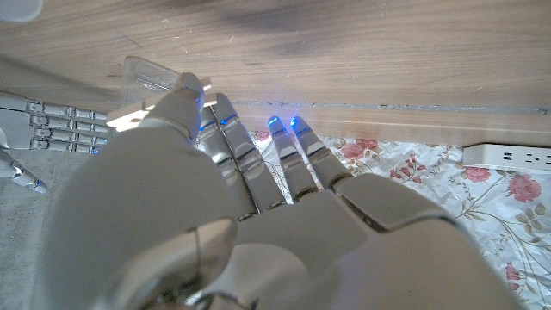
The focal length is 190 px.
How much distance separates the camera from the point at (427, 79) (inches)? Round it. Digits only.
9
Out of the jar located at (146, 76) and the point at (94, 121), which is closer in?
jar located at (146, 76)
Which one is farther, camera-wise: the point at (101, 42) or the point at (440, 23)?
point at (101, 42)
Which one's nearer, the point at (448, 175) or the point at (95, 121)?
point at (95, 121)
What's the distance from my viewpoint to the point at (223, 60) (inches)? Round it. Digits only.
10
